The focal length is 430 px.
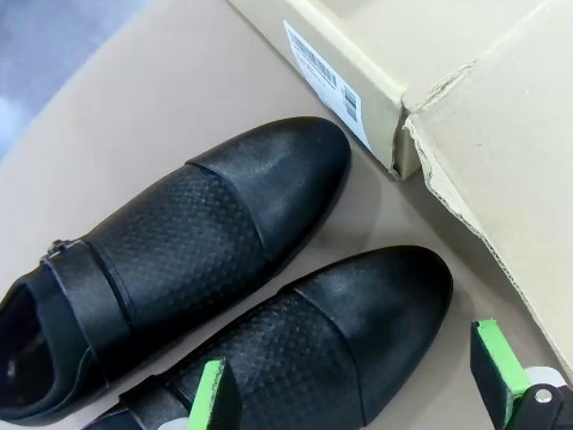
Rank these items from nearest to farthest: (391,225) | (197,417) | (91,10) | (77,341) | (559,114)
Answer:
(197,417) → (559,114) → (77,341) → (391,225) → (91,10)

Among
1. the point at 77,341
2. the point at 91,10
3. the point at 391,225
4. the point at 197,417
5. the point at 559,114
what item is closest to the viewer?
the point at 197,417

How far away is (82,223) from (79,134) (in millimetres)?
69

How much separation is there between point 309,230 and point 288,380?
0.080 metres

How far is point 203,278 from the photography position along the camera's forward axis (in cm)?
20.9

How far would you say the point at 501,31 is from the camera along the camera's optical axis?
0.239 meters

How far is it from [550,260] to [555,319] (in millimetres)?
37

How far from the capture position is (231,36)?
28.4 centimetres

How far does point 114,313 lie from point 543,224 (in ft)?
0.630

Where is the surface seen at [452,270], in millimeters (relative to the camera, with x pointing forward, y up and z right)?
(229, -31, 93)

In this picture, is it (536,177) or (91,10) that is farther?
(91,10)

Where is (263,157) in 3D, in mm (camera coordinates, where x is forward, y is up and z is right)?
(227, 30, -13)

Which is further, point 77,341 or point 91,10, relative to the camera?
point 91,10

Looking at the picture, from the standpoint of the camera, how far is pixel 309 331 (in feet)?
0.669

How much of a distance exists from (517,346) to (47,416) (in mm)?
267

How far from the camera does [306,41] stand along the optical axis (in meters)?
0.167

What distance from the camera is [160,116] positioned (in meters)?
0.288

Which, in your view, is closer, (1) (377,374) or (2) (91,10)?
(1) (377,374)

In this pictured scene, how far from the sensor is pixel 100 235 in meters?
0.213

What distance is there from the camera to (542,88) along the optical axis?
13.5 cm

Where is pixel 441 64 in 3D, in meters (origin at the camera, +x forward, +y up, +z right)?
(0.246, 0.095, 0.095)

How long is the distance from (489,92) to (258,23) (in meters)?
0.159

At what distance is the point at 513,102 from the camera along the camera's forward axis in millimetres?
135
